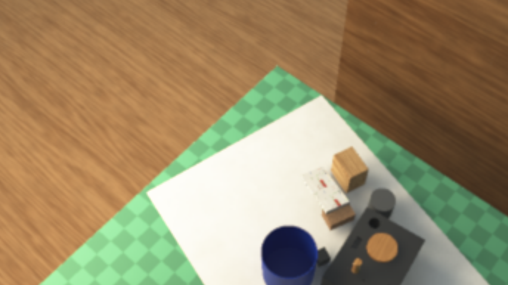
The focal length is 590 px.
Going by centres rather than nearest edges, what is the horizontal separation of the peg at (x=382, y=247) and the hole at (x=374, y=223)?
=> 46 mm.
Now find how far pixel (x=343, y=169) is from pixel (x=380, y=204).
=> 89 mm.
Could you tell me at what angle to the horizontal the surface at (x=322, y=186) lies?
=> 16°.
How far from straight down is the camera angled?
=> 32°.
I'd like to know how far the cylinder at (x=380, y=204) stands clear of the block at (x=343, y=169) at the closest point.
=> 35 mm.
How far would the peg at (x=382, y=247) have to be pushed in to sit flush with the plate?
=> 6 mm.
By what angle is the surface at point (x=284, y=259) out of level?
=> 0°.
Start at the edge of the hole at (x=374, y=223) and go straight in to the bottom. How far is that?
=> 29 mm.
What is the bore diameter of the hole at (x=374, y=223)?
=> 20 mm.
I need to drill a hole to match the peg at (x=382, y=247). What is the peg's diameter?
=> 49 mm.
